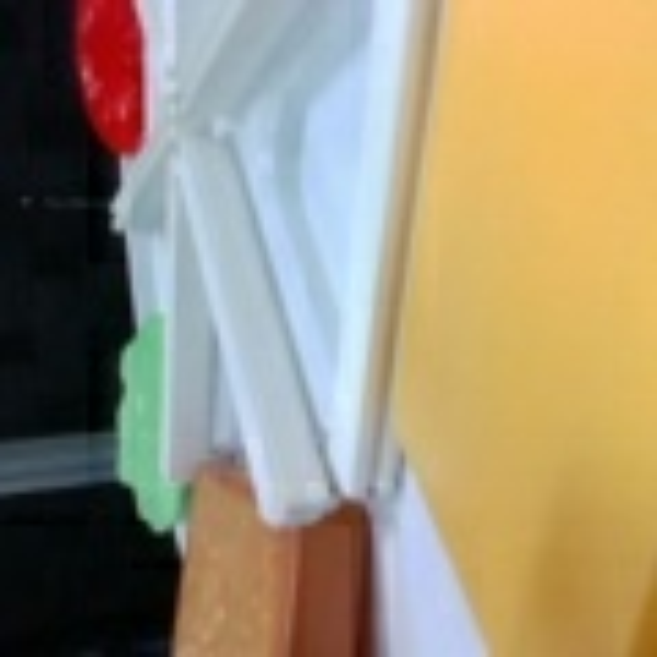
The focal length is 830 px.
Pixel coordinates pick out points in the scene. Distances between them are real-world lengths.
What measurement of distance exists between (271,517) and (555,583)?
0.221ft

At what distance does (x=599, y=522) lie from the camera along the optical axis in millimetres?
63

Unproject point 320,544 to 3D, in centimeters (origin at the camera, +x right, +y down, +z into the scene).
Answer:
(-0.6, 3.1, 13.7)

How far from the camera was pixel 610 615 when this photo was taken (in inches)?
2.41

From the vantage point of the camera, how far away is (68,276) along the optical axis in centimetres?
68.0

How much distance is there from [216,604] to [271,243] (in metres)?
0.076

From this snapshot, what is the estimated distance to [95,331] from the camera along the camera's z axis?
0.702 metres

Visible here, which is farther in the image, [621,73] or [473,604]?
[473,604]

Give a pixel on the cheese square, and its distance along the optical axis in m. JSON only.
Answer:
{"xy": [550, 331], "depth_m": 0.071}

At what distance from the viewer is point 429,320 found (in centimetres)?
10.3

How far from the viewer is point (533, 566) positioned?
74 mm

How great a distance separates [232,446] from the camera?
0.204 meters

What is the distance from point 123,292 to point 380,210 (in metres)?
0.623

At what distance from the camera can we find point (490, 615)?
8.3 centimetres

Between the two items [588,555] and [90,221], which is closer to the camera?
[588,555]

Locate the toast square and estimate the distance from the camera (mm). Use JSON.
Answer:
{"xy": [260, 577], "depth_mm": 148}

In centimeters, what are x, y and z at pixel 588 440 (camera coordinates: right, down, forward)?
(1.8, 0.7, 6.4)

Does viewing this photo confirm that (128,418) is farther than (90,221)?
No

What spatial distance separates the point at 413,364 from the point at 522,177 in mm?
37
